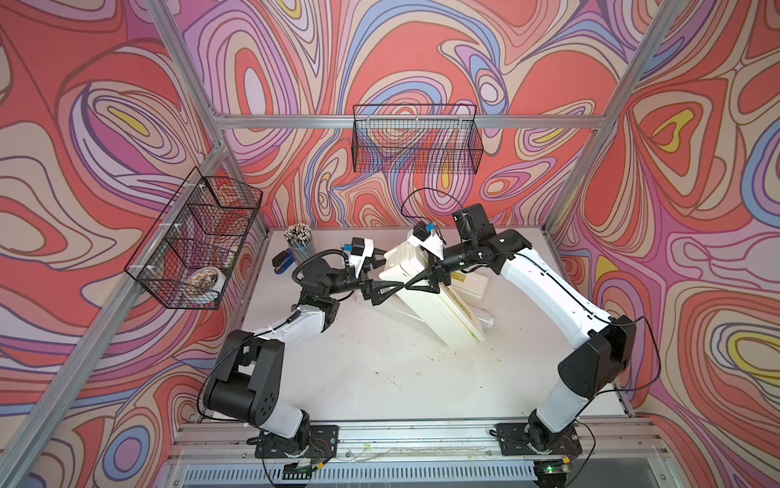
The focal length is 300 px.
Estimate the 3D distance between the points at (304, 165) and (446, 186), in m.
0.521
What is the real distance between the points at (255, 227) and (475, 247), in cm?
95.3
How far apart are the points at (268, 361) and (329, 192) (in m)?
0.797
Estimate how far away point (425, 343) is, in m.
0.923
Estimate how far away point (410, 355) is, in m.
0.895
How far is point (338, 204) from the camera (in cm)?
117.6
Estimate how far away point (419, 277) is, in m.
0.657
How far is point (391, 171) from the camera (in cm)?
107.7
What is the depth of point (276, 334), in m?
0.509
